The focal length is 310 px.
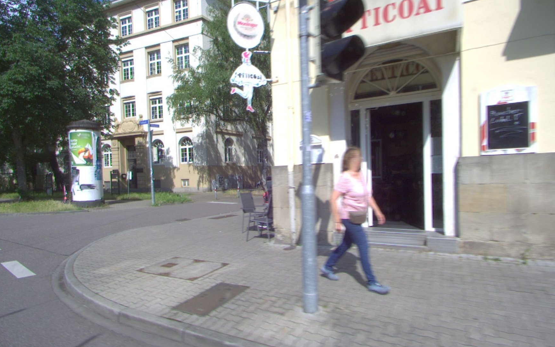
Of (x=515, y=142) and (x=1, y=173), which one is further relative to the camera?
(x=1, y=173)

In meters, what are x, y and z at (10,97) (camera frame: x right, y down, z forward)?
(-13.23, -3.62, 15.50)

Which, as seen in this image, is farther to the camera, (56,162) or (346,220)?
(56,162)

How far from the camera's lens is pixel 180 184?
94.3 feet

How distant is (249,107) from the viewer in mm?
6316

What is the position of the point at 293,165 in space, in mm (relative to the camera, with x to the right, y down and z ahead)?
(313, -147, 6131)

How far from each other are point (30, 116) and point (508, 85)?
21.5m

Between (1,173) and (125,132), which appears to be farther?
(1,173)

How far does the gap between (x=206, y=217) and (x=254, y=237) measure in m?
5.74

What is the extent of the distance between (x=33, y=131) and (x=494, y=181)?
23.6m

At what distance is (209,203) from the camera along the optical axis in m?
18.3

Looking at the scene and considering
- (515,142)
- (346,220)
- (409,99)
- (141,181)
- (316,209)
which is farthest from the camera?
(141,181)

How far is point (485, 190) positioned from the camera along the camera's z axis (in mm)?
4713

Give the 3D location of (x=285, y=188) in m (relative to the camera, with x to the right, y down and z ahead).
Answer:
(0.17, 0.28, 6.29)

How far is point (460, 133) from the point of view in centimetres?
501

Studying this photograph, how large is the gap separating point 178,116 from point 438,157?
22641 millimetres

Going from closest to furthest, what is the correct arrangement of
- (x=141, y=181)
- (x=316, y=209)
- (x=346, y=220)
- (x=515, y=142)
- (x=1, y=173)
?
1. (x=316, y=209)
2. (x=346, y=220)
3. (x=515, y=142)
4. (x=141, y=181)
5. (x=1, y=173)

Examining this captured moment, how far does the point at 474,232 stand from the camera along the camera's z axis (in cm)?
479

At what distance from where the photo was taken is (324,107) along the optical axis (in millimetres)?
5950

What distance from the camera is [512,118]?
457cm

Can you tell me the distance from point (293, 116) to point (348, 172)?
2.59 m

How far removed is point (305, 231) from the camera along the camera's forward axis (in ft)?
20.0

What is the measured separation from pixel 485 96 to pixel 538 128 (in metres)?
0.80
